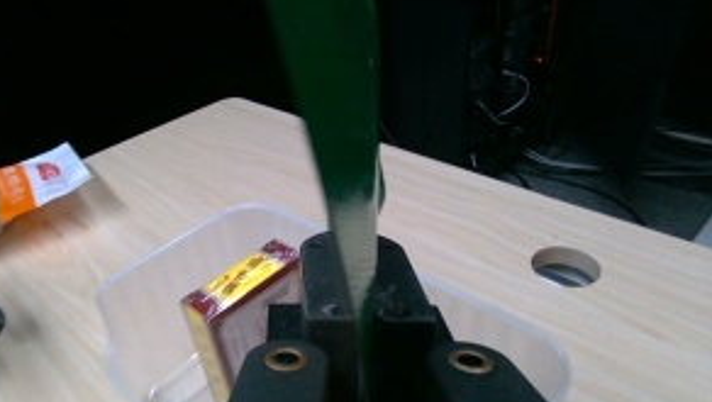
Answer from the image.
pixel x=549, y=132 or pixel x=8, y=222 farther away ... pixel x=549, y=132
3D distance between pixel x=8, y=222 and pixel x=476, y=32 ... 127 cm
distant one of pixel x=476, y=32, pixel x=469, y=393 ... pixel x=476, y=32
pixel x=215, y=120 camera distance ... 72 cm
range to pixel x=662, y=98 ... 138 cm
